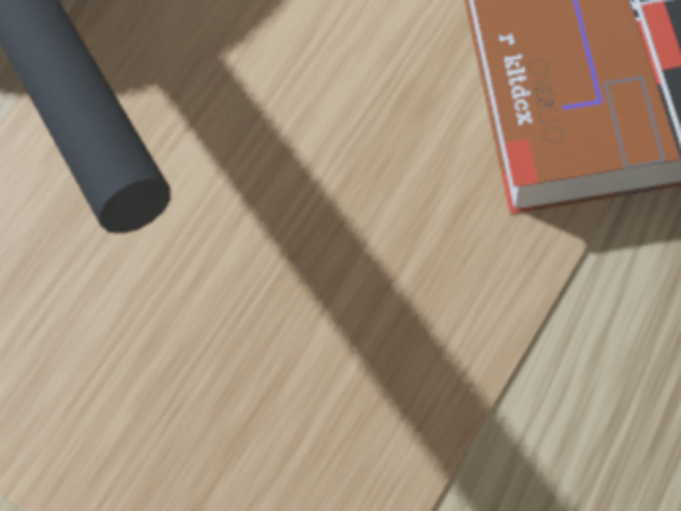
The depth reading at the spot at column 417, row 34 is 543 mm.
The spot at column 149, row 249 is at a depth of 521 mm.
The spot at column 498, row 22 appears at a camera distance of 513 mm.
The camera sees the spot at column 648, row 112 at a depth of 498 mm.
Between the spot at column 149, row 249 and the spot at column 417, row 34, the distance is 128 mm.
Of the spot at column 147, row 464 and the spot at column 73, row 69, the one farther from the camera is the spot at column 147, row 464.
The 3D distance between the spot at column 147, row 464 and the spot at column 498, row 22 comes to 195 mm.
